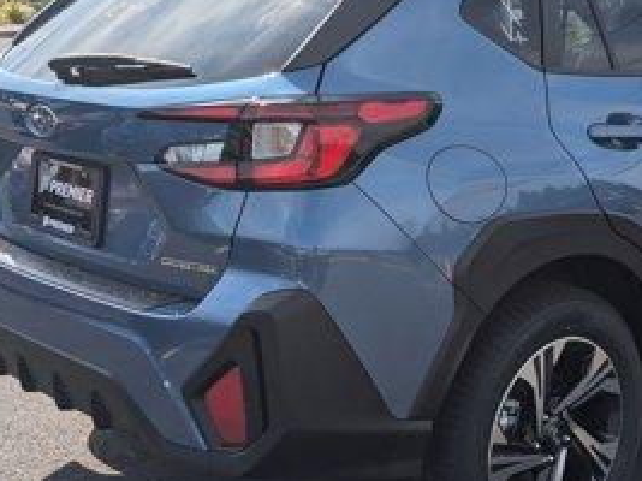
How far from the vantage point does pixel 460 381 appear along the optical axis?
2.97m

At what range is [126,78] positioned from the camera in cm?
310

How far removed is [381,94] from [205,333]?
2.19 ft

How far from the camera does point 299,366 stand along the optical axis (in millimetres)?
2745

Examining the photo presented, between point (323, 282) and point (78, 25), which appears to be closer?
point (323, 282)

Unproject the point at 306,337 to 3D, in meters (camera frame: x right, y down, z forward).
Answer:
(-0.03, 0.22, 2.74)

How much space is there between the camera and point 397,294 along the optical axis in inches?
110

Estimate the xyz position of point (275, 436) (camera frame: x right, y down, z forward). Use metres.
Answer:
(-0.10, 0.44, 2.78)

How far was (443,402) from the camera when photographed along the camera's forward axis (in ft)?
9.71

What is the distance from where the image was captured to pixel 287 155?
2.75 meters

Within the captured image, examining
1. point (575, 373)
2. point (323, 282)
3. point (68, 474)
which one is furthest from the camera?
point (68, 474)

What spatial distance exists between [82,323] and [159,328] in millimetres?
282

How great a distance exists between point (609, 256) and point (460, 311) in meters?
0.52

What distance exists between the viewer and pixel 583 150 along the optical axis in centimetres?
310

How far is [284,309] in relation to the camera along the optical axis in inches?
107

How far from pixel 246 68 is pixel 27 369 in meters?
1.01

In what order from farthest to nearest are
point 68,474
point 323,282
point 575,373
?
point 68,474
point 575,373
point 323,282

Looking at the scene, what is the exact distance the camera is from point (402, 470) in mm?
2913

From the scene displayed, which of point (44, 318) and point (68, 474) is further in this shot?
point (68, 474)

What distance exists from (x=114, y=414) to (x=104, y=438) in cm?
129

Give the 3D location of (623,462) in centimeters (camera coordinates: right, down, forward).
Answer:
(85, 62, 337)

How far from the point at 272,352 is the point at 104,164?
2.25 ft

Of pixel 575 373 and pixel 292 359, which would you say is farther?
pixel 575 373
